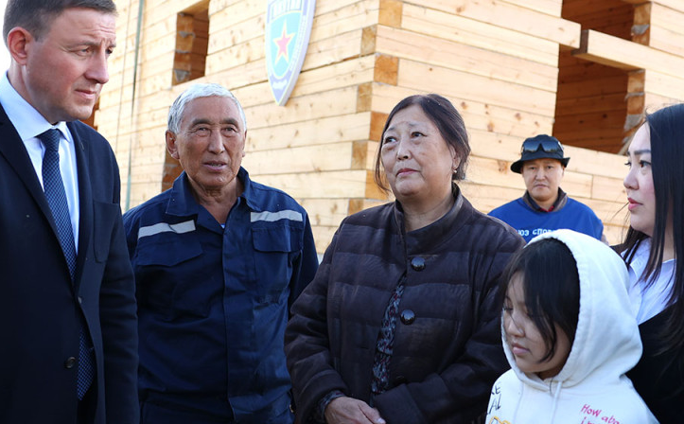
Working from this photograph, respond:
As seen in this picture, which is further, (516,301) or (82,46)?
(82,46)

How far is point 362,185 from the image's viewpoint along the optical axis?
5627 mm

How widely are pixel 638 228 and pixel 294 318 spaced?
129cm

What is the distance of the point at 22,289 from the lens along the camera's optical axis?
225cm

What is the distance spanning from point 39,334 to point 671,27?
22.1 feet

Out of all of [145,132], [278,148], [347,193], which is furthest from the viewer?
[145,132]

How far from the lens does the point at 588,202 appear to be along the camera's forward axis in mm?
6644

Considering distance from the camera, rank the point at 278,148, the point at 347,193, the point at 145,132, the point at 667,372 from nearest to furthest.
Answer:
the point at 667,372, the point at 347,193, the point at 278,148, the point at 145,132

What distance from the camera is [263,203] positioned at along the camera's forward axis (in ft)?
10.7

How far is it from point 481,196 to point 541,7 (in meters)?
1.77

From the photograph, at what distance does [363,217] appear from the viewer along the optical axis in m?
2.86

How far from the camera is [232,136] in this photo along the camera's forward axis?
316cm

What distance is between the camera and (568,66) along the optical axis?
10802 mm

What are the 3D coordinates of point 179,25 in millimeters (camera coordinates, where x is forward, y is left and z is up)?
(9207, 1916, 2227)

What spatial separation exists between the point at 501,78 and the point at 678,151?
417 cm

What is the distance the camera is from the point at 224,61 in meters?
7.93

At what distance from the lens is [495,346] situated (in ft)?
7.92

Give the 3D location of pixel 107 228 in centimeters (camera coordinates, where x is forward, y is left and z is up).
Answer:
(257, 77, -6)

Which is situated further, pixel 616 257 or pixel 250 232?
pixel 250 232

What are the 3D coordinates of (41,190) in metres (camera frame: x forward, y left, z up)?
(2.34, 0.89, 0.06)

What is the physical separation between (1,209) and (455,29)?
430cm

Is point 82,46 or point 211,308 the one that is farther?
point 211,308

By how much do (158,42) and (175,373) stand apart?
7.48 m
